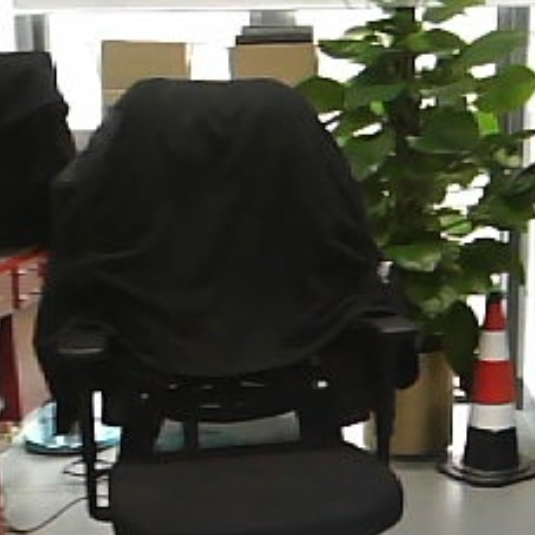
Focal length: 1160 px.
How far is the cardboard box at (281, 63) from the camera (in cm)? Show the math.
Actual size ~ 23.6 cm
Edges: (232, 63), (316, 63)
Apparent size = 316 - 232 = 84 px
Depth = focal length * actual size / apparent size = 1160 * 23.6 / 84 = 325.9 cm
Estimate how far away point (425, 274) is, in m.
3.129
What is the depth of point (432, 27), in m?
3.209
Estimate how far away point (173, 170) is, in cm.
219.6
